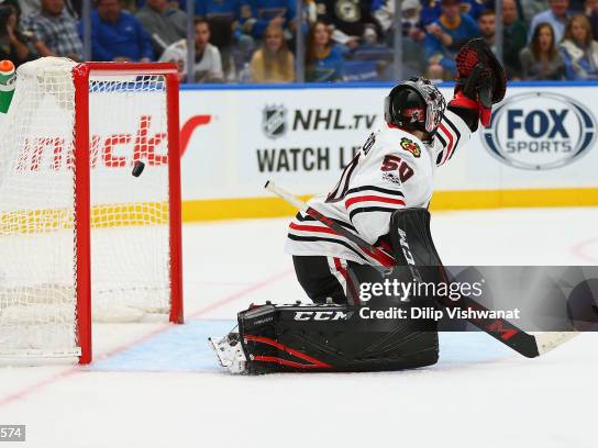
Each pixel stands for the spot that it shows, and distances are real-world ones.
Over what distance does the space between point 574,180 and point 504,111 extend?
82 cm

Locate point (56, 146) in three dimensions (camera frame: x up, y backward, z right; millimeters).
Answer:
(283, -9144, -885)

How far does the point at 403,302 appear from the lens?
7.73 meters

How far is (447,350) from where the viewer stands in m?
8.55

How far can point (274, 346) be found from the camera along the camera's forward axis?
7.71 metres

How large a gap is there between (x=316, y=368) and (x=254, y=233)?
7711 mm

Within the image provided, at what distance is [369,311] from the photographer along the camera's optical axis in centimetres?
774

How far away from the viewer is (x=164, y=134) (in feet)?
45.7

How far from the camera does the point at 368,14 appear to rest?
61.2 ft

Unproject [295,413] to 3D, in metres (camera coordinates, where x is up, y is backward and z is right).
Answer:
(-0.51, -6.75, -0.01)

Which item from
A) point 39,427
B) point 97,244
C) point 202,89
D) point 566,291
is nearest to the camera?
point 39,427

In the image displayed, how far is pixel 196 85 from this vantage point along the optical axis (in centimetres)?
1653

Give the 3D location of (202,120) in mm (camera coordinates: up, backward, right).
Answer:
(686, -16528, -635)

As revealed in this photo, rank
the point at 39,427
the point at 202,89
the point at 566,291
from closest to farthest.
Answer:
the point at 39,427 < the point at 566,291 < the point at 202,89

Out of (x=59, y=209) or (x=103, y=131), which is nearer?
(x=59, y=209)

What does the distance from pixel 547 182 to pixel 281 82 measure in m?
2.07

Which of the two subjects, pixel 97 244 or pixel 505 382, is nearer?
pixel 505 382

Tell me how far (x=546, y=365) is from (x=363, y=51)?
35.2 ft

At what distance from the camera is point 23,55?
16.5 meters

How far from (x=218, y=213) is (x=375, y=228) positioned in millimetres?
9139

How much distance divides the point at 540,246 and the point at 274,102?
133 inches

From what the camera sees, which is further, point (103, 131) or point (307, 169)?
point (307, 169)

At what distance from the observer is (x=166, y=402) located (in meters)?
7.07
